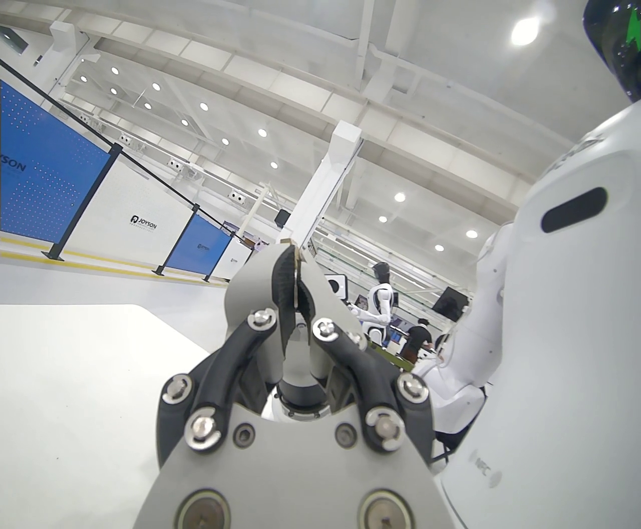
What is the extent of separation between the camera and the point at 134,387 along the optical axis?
0.412m

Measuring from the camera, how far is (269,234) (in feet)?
25.239

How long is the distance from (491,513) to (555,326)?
0.154 meters

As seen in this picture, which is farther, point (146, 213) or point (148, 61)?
point (148, 61)

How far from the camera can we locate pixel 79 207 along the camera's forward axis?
197.9 cm

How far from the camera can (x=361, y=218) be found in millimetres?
8101

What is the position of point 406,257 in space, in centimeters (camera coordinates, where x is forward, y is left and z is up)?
(796.3, -344.1, 34.8)

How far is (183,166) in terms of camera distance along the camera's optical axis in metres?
7.856

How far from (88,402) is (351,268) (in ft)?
25.239

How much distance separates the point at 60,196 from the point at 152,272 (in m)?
1.503

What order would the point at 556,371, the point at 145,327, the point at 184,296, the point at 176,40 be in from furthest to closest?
the point at 176,40, the point at 184,296, the point at 145,327, the point at 556,371

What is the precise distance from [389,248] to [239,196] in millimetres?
5249

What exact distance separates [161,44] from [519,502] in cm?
1007.7

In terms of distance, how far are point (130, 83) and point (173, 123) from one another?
195.0 centimetres

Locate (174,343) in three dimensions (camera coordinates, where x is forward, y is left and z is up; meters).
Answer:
(0.634, 0.346, -0.203)

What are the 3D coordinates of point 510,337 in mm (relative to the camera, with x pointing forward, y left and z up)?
(239, -216, -73)

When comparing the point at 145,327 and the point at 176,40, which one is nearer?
the point at 145,327

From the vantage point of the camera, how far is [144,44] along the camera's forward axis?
642.7 cm

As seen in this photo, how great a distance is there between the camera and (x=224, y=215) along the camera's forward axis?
25.583ft

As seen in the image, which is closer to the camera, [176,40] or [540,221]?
[540,221]

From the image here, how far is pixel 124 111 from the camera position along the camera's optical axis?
801.5cm

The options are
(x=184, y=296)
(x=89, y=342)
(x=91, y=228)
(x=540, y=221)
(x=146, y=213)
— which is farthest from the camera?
(x=184, y=296)

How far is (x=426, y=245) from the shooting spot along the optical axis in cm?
796.4
